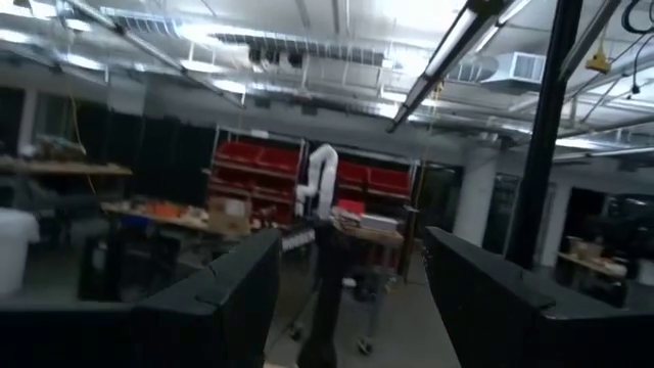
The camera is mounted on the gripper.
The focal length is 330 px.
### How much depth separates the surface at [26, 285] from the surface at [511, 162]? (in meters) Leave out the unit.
2.52

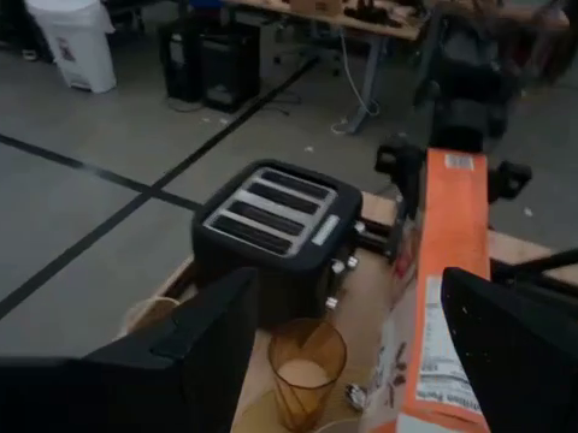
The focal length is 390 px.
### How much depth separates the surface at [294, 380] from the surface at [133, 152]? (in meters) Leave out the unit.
1.94

